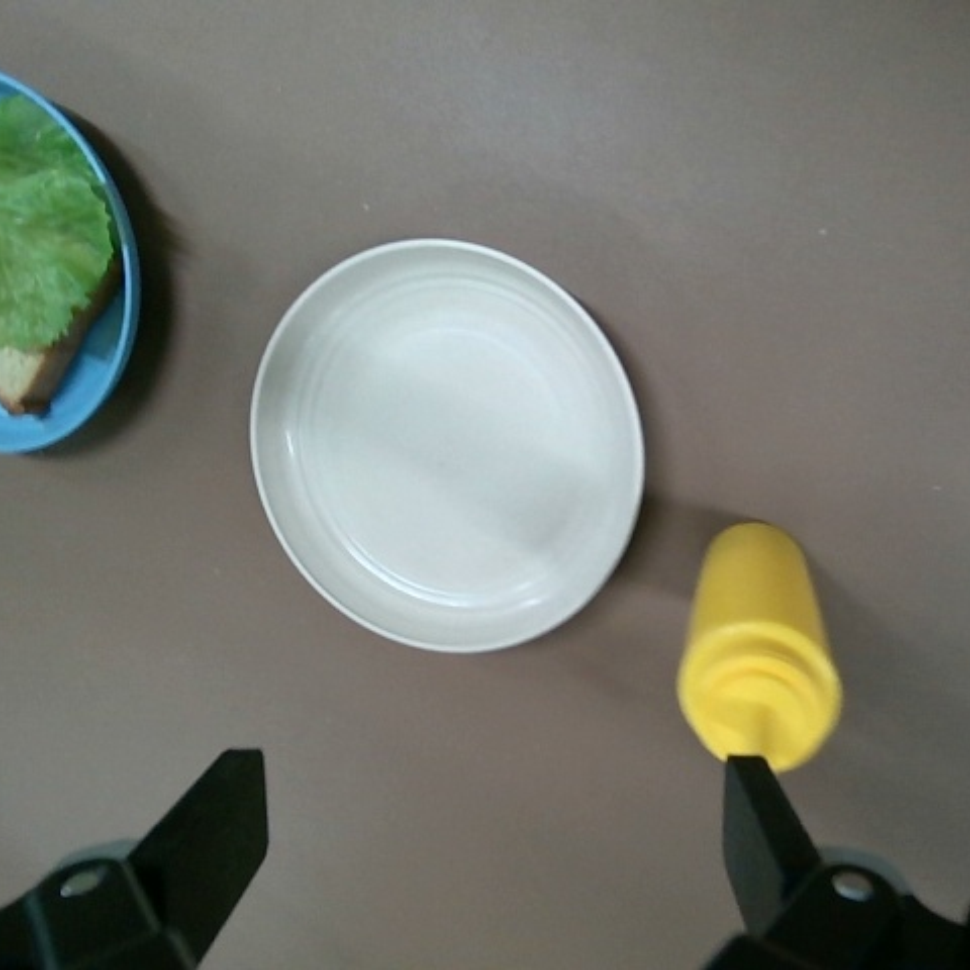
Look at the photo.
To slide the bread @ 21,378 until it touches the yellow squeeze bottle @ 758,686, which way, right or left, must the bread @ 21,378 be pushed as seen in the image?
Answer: right
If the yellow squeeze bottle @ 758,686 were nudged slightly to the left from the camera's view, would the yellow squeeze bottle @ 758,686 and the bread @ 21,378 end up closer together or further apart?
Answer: closer together
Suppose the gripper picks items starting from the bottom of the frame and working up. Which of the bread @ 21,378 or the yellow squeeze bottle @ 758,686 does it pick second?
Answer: the bread
